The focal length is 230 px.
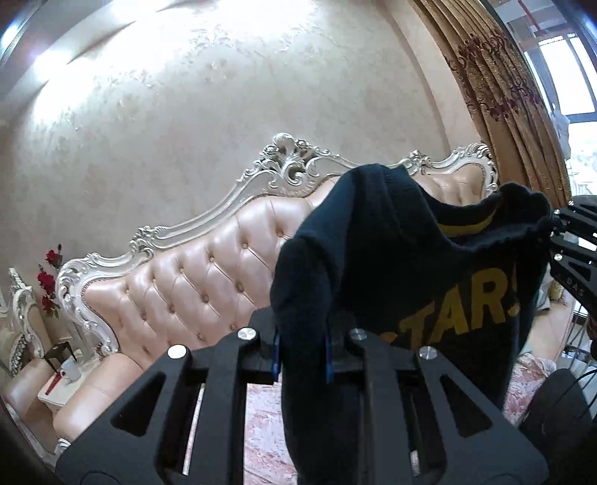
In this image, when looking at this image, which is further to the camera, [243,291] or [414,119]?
[414,119]

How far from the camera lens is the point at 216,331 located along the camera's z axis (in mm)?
670

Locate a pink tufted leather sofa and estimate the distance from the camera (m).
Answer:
[194, 284], 0.682 m

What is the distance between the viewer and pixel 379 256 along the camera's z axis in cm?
11.6

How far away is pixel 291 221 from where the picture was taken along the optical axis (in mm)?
821

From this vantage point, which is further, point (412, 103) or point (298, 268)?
point (412, 103)

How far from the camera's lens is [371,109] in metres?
0.988

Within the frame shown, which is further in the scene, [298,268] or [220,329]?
[220,329]

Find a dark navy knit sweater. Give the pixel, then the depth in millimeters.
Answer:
(392,261), 118 millimeters

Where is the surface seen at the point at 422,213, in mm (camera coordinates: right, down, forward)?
(66, -12, 110)

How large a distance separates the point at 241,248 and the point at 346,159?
61.4 cm

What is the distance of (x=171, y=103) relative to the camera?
894mm

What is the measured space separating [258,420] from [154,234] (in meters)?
0.764

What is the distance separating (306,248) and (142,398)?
80mm

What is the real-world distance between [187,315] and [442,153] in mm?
1431

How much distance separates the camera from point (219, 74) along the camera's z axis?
2.969 feet

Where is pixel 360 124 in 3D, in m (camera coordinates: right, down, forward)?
(0.293, -0.541, 0.987)

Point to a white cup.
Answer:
(69, 369)

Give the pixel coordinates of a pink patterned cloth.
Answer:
(265,429)

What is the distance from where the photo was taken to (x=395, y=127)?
100.3 cm

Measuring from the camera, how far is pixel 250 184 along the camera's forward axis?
3.181 feet
